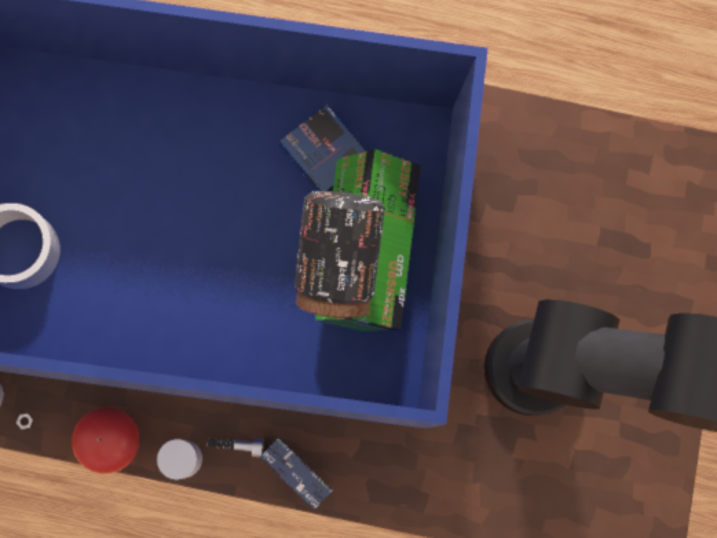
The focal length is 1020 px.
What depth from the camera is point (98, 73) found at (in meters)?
1.236

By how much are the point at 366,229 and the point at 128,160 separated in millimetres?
354

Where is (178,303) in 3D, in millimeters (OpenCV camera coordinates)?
(-211, 40, 1192)

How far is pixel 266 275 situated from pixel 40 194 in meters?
0.285

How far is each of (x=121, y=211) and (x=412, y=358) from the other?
38.5cm

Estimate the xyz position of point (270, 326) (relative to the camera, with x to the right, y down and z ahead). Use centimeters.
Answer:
(-10.3, 6.8, 119.3)

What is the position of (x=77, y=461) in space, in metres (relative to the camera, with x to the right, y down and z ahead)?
(-0.320, 0.220, 1.156)

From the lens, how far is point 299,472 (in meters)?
1.084

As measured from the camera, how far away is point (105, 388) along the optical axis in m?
1.172

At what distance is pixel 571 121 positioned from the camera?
49.68 inches

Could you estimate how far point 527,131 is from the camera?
49.47 inches

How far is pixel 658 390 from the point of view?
0.922 metres

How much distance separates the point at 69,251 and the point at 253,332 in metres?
0.238

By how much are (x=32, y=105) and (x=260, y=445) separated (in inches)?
19.38

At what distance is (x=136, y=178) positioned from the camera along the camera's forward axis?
1215mm

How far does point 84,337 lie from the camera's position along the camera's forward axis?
1178mm

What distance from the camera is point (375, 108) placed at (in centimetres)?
124.8

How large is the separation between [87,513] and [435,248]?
988 millimetres
